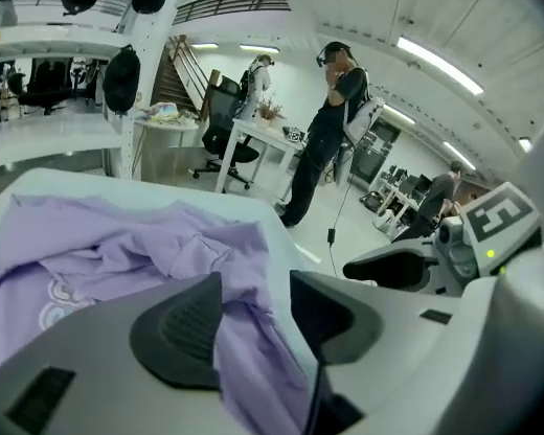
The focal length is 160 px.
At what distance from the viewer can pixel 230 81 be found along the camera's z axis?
128.2cm

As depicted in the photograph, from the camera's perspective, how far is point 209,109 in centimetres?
125.4

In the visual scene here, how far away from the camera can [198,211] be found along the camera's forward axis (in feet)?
0.888

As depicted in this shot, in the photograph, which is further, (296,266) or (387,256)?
(296,266)

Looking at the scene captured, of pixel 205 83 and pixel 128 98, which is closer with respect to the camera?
pixel 128 98

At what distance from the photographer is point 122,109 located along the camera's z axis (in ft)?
1.202

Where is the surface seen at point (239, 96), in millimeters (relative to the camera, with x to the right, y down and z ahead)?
(-364, -1433, 1514)

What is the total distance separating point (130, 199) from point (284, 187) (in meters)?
2.269

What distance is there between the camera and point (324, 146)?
3.656ft

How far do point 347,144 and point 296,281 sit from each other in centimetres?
133.8

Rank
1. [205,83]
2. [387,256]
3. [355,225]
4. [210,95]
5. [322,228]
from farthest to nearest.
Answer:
[205,83] → [355,225] → [322,228] → [210,95] → [387,256]

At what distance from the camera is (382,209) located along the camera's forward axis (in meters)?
3.441

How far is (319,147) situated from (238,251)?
114.0 centimetres

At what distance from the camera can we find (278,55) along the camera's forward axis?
2805mm

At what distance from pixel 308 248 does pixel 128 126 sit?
1.557 meters

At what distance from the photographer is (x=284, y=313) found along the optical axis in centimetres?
20.5

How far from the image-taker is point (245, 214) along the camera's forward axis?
0.344 meters

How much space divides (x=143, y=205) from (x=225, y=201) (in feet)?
0.572

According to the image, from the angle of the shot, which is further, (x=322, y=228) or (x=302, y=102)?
(x=302, y=102)

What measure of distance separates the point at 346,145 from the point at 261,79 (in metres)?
2.262

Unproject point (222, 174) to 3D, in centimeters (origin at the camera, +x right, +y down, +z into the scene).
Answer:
(-45.7, -39.9, 136.3)

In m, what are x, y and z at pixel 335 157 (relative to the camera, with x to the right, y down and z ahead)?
(0.537, -0.488, 1.221)

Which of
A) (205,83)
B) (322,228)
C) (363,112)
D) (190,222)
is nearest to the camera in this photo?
(190,222)
